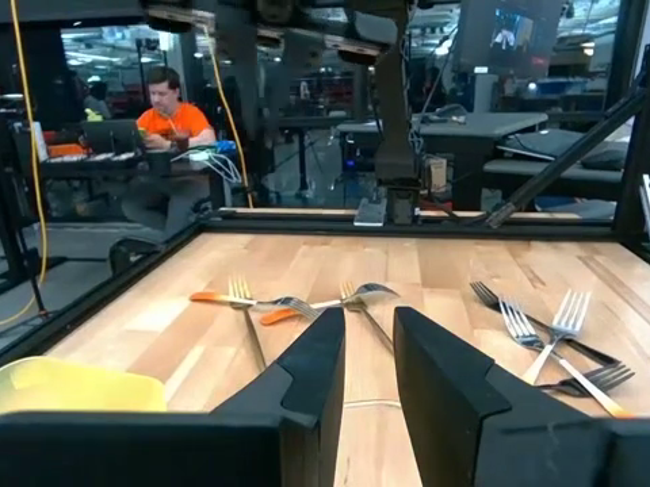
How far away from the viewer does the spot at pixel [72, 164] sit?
89.3 inches
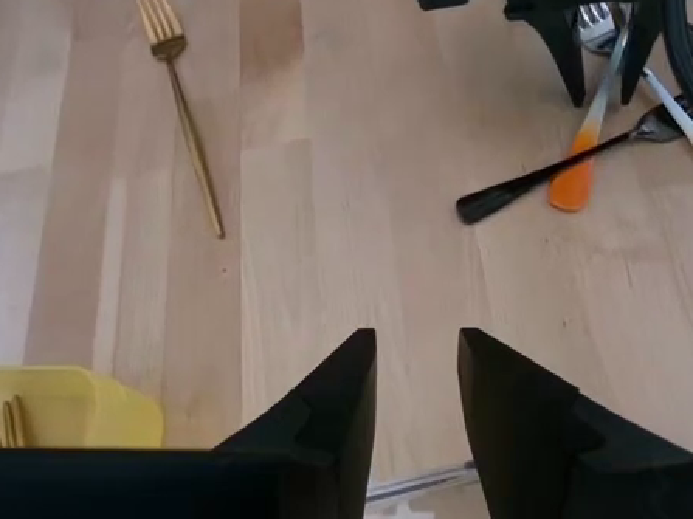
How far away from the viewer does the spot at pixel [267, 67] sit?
14.0 inches
